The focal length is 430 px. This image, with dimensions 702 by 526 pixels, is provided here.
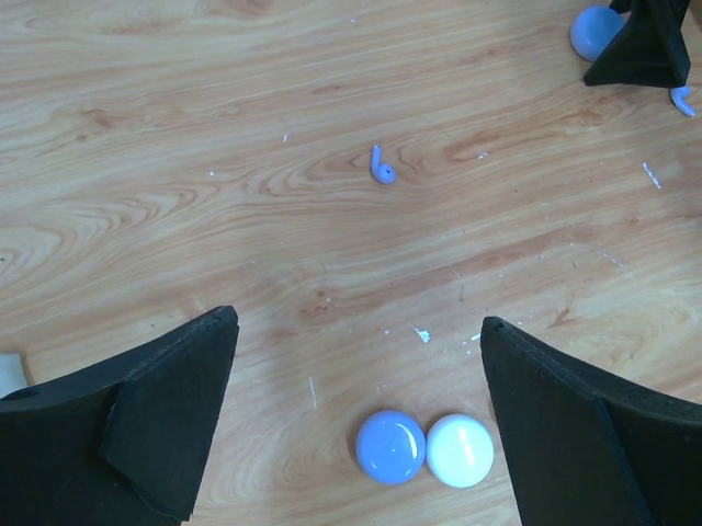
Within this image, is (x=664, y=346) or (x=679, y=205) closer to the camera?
(x=664, y=346)

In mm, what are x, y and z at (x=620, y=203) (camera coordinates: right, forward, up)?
(228, 369, 55)

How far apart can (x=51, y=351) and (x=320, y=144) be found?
0.25 m

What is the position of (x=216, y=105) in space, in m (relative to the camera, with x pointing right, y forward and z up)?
(-0.114, 0.345, 0.131)

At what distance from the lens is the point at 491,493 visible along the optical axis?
1.038 ft

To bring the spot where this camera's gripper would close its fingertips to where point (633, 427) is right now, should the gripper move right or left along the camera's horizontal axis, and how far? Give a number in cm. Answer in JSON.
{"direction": "right", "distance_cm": 4.3}

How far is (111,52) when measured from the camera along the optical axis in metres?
0.34

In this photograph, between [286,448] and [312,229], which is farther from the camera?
[312,229]

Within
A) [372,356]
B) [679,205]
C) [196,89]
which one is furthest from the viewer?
[679,205]

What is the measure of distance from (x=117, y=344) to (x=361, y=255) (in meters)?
0.19

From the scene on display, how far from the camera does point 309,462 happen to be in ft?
1.01

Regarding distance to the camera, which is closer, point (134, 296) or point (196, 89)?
point (134, 296)

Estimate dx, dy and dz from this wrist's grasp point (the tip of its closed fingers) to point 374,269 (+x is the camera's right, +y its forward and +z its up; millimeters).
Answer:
(14, 187, 17)

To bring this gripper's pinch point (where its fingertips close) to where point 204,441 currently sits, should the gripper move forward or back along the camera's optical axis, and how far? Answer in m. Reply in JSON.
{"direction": "back", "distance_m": 0.028}

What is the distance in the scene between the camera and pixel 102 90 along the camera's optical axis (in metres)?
0.34

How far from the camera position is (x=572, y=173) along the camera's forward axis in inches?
14.51

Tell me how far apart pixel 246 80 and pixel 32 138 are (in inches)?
6.67

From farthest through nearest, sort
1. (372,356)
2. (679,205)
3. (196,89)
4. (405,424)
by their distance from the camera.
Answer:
(679,205) → (196,89) → (372,356) → (405,424)

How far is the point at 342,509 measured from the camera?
304mm

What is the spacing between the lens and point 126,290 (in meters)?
0.31

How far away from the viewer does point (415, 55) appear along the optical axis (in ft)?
1.22

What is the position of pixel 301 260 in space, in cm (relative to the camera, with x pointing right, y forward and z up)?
(-4.4, 33.1, 0.5)

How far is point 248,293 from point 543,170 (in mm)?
266

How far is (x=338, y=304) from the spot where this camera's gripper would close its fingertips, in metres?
0.18

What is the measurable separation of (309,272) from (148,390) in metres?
0.24

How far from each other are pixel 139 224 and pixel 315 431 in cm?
20.3

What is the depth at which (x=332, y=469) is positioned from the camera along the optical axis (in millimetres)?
308
